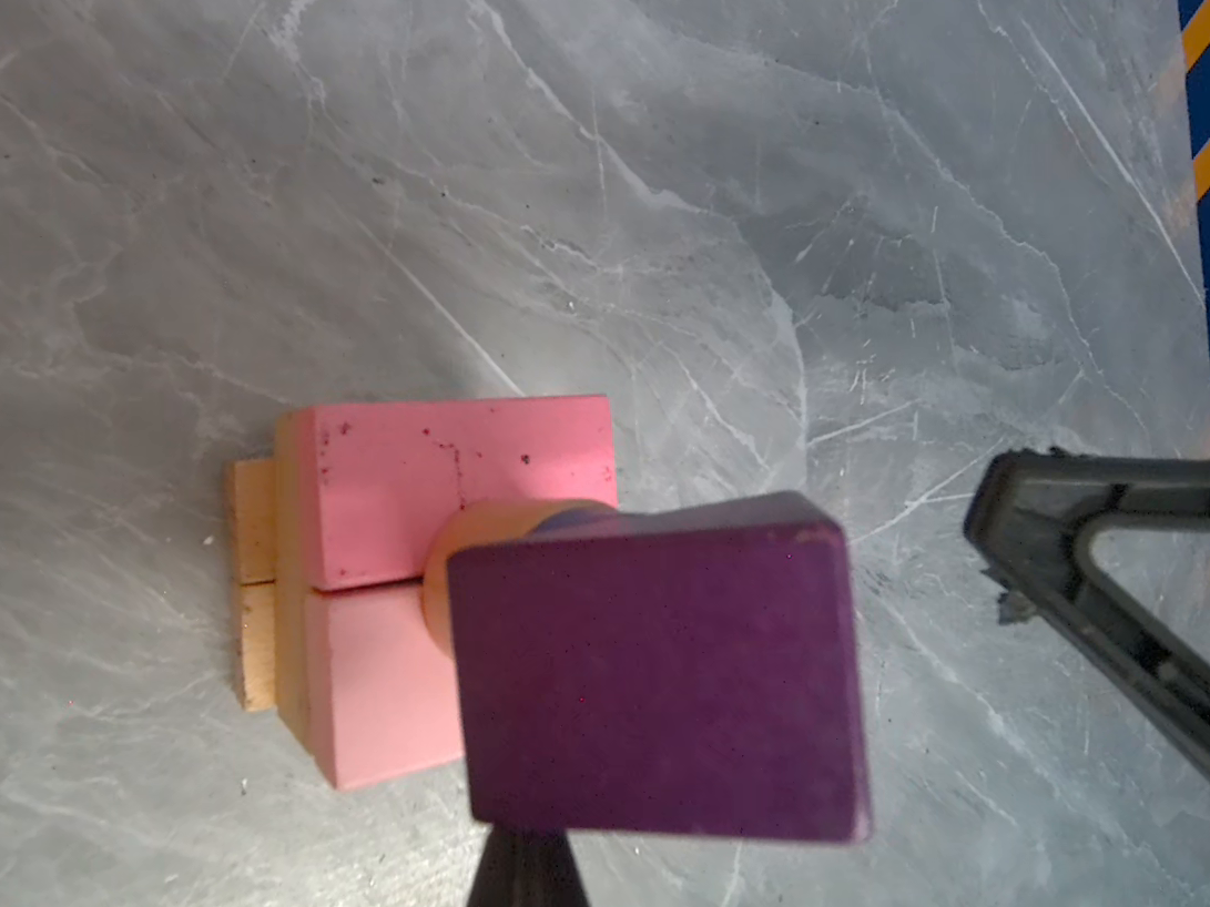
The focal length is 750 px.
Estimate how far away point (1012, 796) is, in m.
0.326
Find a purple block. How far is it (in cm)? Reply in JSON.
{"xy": [654, 641], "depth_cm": 7.6}
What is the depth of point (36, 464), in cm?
15.3
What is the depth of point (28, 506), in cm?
15.2
